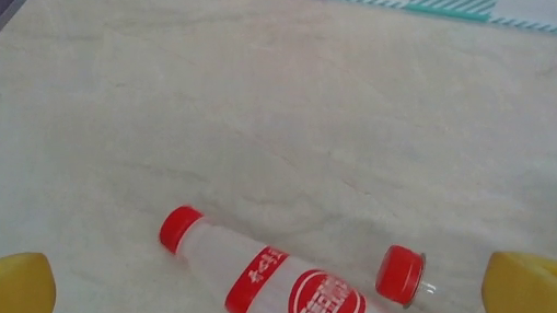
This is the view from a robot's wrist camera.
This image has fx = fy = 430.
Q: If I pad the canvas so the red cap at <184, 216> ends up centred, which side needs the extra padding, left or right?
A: Left.
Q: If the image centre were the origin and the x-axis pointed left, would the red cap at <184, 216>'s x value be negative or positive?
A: Positive.
